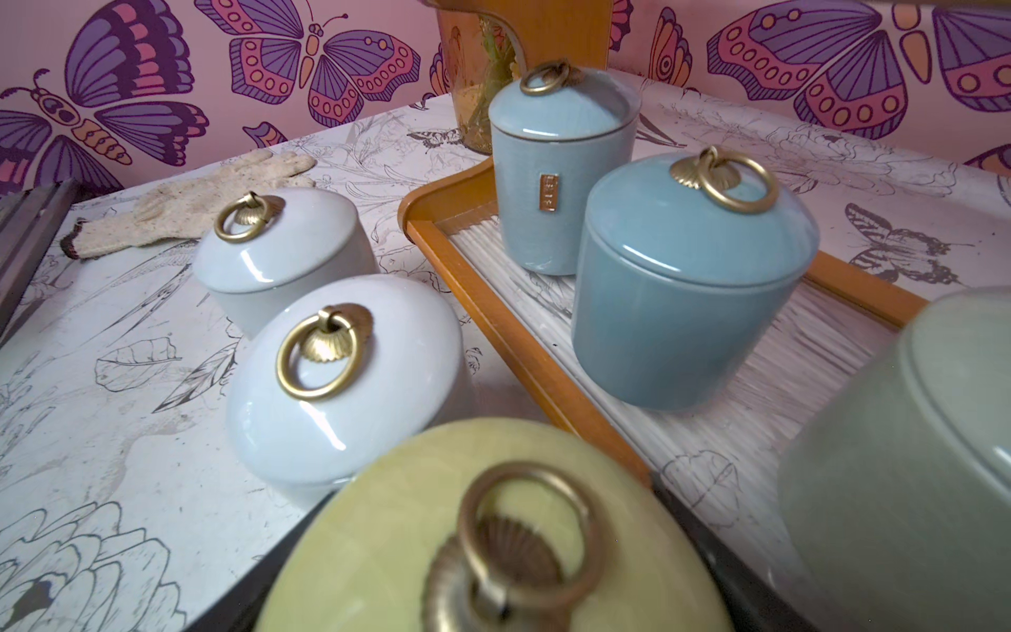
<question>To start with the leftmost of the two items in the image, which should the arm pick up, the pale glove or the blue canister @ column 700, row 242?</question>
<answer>the pale glove</answer>
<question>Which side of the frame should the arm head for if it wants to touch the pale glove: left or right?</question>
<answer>left</answer>
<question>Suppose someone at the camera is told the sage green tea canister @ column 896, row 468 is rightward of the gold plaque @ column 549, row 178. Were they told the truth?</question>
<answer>yes</answer>
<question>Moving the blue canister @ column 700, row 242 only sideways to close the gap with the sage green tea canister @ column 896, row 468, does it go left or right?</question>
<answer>right</answer>
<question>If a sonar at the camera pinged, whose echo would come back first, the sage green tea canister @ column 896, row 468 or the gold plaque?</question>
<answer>the sage green tea canister</answer>
